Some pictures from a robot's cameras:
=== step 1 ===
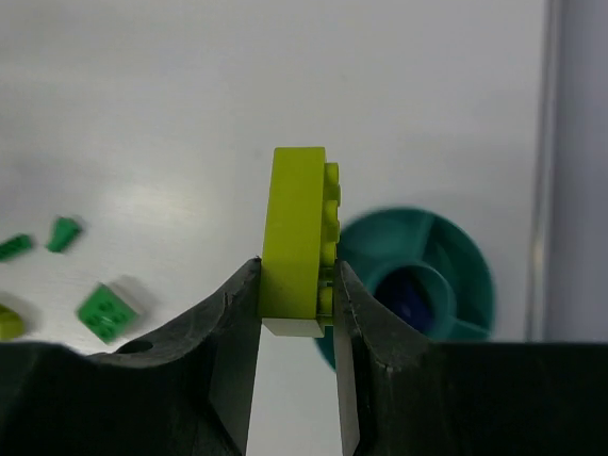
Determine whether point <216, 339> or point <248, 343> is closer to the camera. point <216, 339>
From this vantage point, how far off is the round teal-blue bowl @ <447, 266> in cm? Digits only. 38.8
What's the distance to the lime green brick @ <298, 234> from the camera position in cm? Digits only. 14.3
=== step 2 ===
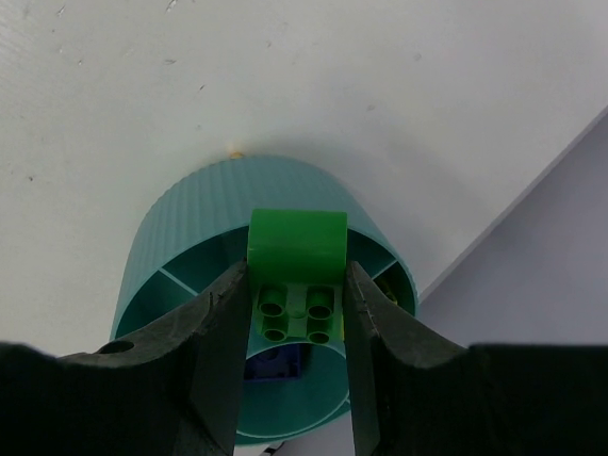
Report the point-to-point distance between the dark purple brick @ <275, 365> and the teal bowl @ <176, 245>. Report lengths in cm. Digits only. 8.9
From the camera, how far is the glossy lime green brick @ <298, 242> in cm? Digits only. 14.0
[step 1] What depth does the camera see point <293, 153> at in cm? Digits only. 15.4
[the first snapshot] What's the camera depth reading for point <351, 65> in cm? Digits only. 43.5
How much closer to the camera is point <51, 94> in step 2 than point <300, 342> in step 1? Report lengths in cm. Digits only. 20.3
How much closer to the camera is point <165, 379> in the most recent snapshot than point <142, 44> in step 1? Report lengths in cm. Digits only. 37.1
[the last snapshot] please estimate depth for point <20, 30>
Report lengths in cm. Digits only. 19.1
